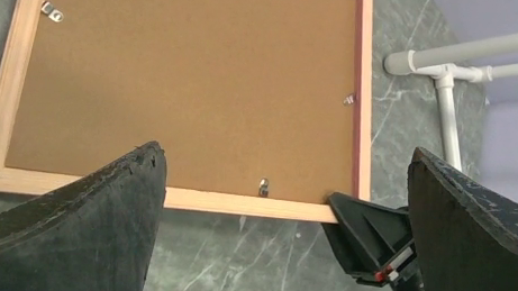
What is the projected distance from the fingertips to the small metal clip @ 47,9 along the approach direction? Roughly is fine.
18 cm in the pointing direction.
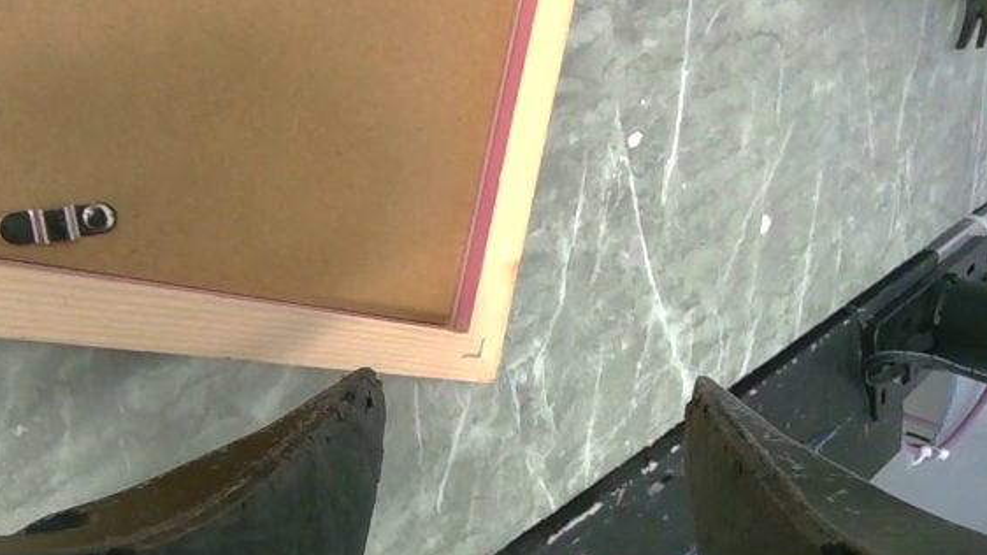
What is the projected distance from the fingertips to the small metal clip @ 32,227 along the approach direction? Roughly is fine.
3 cm in the pointing direction.
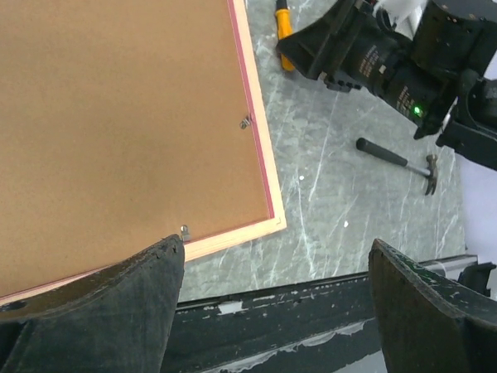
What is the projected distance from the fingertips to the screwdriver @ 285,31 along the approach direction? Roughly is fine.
37 cm in the pointing direction.
